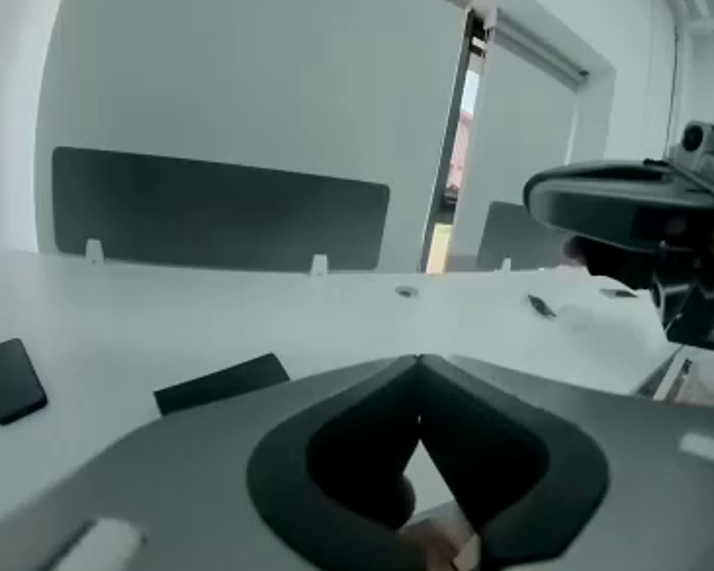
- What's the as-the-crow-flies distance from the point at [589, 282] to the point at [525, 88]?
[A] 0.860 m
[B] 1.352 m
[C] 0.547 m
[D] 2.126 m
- [A] 0.860 m
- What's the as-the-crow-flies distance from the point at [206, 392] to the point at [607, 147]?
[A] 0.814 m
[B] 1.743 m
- [B] 1.743 m
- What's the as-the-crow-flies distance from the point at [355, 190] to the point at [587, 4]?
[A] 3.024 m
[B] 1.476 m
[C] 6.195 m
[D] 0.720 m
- [B] 1.476 m
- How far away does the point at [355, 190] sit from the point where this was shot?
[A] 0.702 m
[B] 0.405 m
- [A] 0.702 m
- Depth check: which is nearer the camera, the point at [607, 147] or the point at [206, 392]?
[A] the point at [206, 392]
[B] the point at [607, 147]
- [A] the point at [206, 392]
